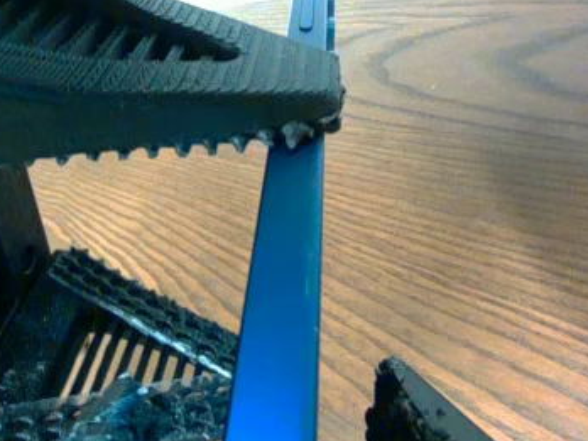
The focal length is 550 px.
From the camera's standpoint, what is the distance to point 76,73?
6.2 cm

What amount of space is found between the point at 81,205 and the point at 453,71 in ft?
1.52

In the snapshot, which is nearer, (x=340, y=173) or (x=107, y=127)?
(x=107, y=127)

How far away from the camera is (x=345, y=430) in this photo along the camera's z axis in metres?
0.31

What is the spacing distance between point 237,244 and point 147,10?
0.37m

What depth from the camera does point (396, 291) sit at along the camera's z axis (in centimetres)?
33.6

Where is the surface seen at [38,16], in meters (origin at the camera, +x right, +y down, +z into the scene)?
(-0.039, -0.031, 0.079)

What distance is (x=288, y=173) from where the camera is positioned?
8.1 cm

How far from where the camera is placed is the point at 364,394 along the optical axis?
31.4 centimetres

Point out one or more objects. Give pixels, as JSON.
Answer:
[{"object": "phone", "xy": [279, 254]}]

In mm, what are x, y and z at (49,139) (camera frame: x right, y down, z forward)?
(-29, -10, 62)

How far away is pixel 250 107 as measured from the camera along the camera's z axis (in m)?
0.07

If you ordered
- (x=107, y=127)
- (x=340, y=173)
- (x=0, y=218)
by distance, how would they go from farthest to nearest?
(x=340, y=173)
(x=0, y=218)
(x=107, y=127)

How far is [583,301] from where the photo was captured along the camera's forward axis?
273mm

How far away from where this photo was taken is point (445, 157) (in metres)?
0.36

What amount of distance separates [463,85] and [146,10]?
342 mm

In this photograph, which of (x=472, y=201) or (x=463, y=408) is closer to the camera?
(x=463, y=408)

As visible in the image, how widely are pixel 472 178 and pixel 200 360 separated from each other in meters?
0.26
